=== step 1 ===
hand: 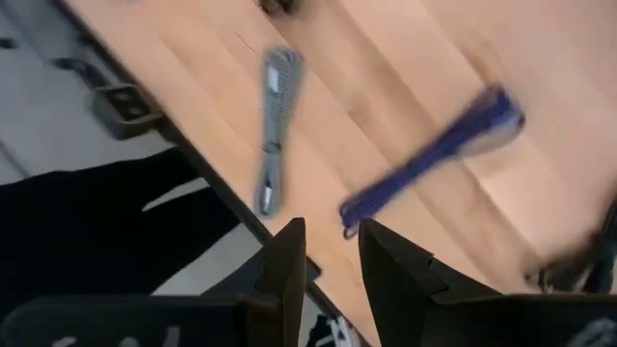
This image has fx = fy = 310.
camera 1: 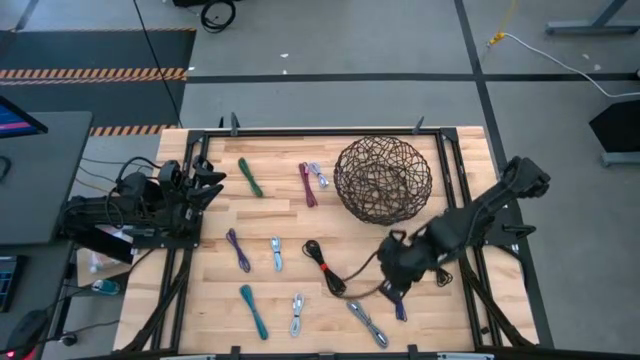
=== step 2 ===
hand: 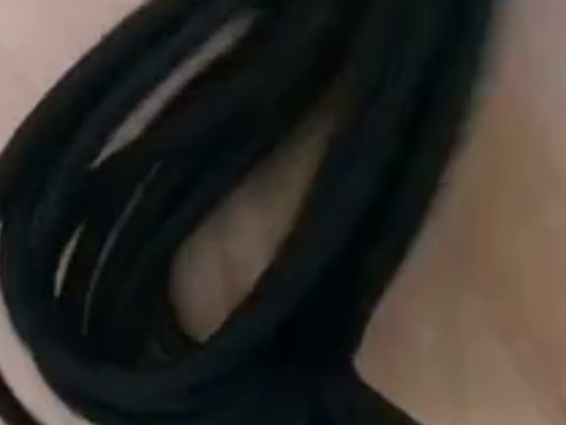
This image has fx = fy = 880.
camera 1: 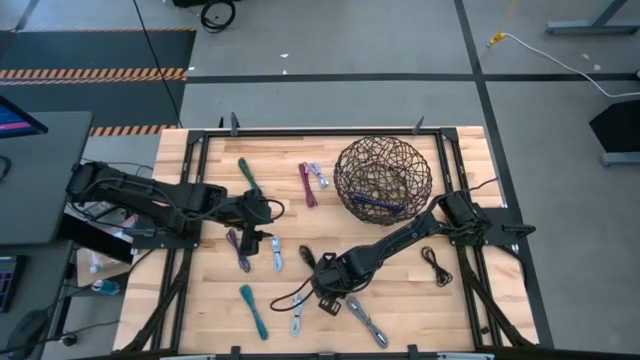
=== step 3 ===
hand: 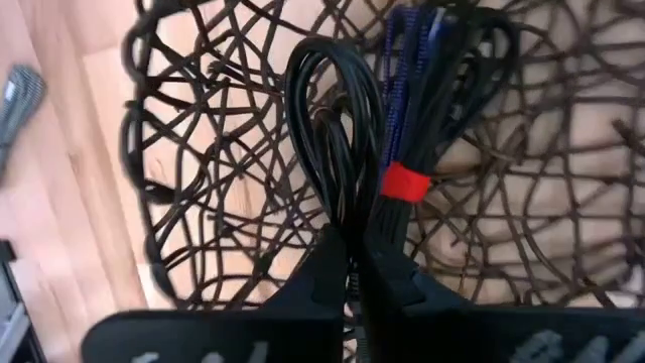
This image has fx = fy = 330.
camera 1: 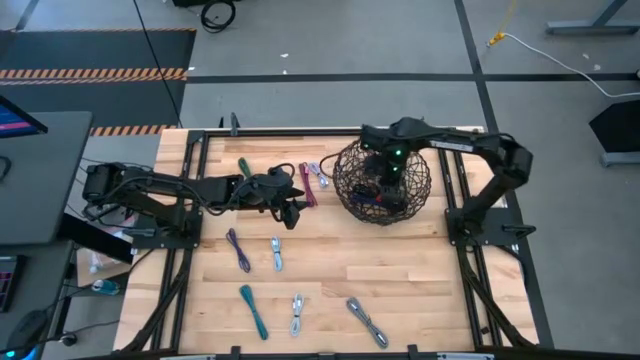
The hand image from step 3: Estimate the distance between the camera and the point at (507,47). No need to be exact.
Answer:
18 centimeters.
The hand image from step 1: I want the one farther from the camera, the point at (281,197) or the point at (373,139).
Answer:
The point at (281,197).
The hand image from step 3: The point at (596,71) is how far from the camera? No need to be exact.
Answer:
18 centimeters.
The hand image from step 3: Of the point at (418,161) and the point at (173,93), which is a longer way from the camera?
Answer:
The point at (173,93).
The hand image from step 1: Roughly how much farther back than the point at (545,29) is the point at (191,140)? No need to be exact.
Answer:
13 centimeters.
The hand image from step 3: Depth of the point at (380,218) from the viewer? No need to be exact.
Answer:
18 centimeters.
